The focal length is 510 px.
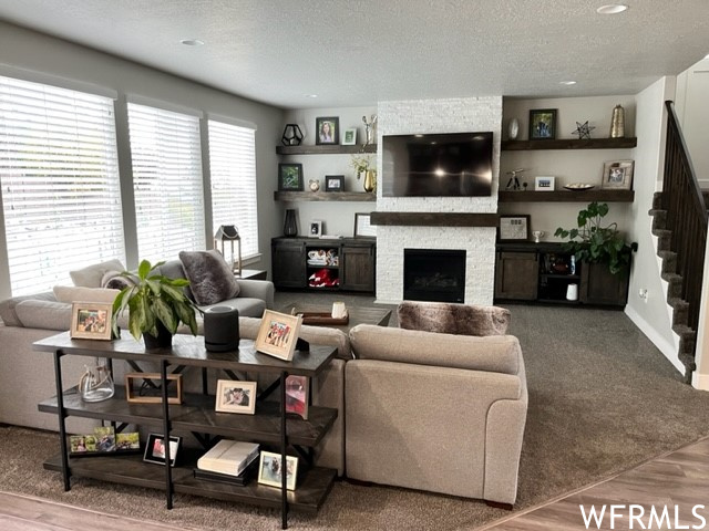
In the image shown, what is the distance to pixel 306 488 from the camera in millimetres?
2316

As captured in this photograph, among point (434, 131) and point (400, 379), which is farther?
point (434, 131)

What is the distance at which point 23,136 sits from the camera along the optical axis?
359 cm

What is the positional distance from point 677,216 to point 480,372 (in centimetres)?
354

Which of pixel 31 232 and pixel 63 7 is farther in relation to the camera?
pixel 31 232

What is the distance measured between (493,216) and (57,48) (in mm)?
4711

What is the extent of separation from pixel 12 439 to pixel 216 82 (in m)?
3.82

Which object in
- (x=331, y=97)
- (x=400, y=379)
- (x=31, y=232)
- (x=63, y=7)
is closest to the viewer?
(x=400, y=379)

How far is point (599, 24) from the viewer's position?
342cm

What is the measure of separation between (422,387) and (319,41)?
8.94 feet

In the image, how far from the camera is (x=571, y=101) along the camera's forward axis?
6301 mm

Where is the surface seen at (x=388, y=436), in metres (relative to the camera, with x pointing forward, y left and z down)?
(2.42, -0.16, 0.82)

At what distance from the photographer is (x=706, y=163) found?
5824mm

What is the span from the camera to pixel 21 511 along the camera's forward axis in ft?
7.64

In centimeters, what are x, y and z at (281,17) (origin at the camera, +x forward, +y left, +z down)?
(324, 47, -159)

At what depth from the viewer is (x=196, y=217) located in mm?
5602

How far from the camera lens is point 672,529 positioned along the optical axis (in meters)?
2.27

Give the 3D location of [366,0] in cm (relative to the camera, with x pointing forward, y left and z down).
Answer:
(298, -7, -156)

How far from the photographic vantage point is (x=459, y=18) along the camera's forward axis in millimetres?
3283

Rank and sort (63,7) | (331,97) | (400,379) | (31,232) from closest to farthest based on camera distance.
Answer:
1. (400,379)
2. (63,7)
3. (31,232)
4. (331,97)

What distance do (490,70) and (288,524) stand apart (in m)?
4.20

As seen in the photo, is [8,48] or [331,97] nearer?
[8,48]

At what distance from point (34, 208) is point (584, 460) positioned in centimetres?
400
